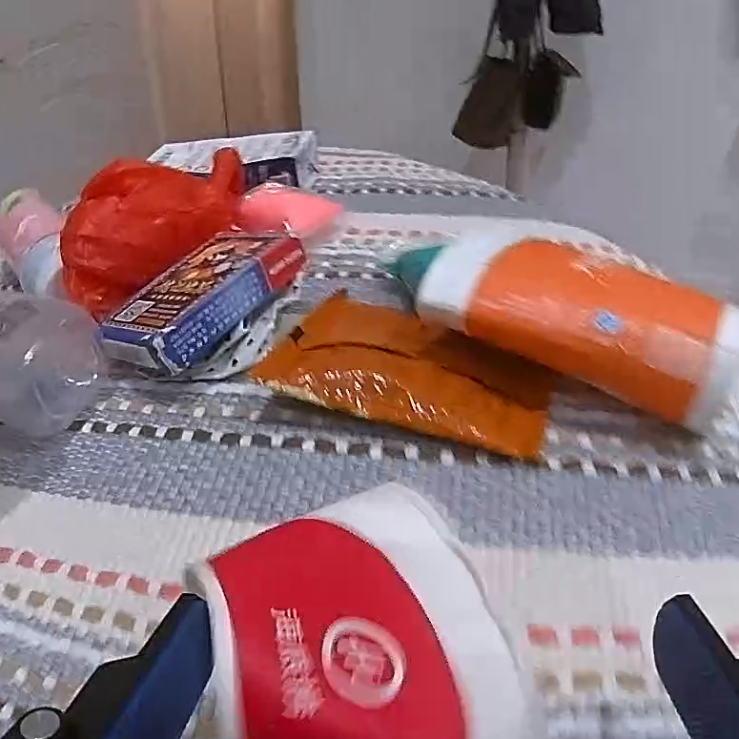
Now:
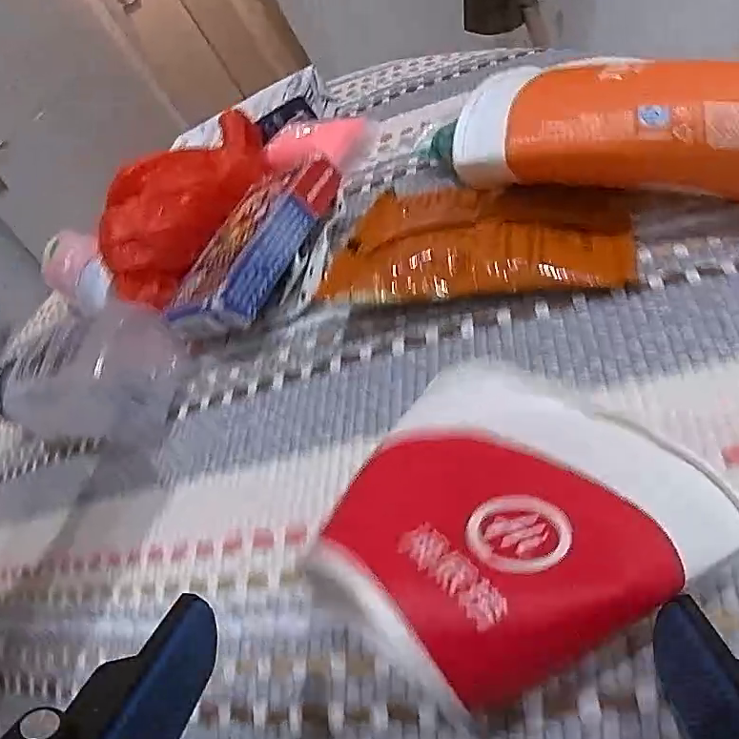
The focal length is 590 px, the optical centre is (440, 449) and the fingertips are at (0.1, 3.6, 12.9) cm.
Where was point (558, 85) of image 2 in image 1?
[533, 259]
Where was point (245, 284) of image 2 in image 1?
[188, 333]
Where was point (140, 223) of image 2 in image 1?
[110, 229]
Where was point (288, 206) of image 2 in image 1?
[250, 273]
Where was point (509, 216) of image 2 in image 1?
[445, 362]
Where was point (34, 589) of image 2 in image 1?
out of view
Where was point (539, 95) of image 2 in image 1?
[514, 264]
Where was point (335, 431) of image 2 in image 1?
[229, 505]
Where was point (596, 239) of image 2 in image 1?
[514, 409]
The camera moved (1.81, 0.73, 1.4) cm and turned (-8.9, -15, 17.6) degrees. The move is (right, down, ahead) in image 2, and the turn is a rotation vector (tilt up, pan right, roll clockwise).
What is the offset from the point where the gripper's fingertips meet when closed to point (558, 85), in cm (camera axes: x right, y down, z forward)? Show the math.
Match in image 1: (533, 259)
Lens distortion: too large to triangulate
Depth ≈ 16.2 cm
Right of the camera ≈ 3.8 cm
Down from the camera ≈ -11.8 cm
From the fingertips = (right, down, depth) - fingertips = (3.8, -11.8, 16.2) - (0.1, 3.6, 12.9) = (3.7, -15.4, 3.3) cm
Would the fingertips close on that exact spot? no
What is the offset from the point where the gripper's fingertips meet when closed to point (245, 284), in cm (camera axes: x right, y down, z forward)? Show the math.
Match in image 1: (188, 333)
Lens distortion: too large to triangulate
Depth ≈ 20.7 cm
Right of the camera ≈ -7.3 cm
Down from the camera ≈ -6.2 cm
From the fingertips = (right, down, depth) - fingertips = (-7.3, -6.2, 20.7) - (0.1, 3.6, 12.9) = (-7.4, -9.8, 7.8) cm
Would the fingertips close on that exact spot? no
